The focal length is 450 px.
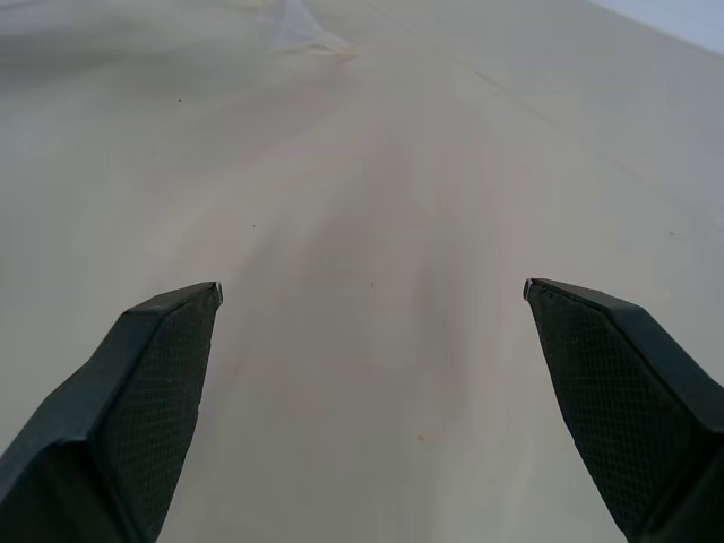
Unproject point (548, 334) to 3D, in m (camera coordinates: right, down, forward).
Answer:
(0.040, 0.013, 0.094)

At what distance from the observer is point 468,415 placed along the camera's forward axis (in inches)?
6.28

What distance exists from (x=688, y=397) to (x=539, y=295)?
0.041 m

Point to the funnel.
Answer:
(296, 29)

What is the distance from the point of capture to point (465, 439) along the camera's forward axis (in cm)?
15.5

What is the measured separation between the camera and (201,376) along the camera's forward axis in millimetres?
90

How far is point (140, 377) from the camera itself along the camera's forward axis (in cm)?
6.4

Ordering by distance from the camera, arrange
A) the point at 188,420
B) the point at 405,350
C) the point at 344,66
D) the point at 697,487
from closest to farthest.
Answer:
the point at 697,487 → the point at 188,420 → the point at 405,350 → the point at 344,66

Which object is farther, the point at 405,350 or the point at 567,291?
the point at 405,350

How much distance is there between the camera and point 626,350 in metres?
0.067

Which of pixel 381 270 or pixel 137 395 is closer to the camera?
pixel 137 395

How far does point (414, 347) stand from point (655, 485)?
0.120 meters

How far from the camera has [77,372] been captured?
62 mm

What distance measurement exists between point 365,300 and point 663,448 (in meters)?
0.144

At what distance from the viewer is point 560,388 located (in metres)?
0.088

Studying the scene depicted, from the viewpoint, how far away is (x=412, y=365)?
174 mm

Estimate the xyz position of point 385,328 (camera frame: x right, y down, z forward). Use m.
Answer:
(0.012, 0.024, 0.187)
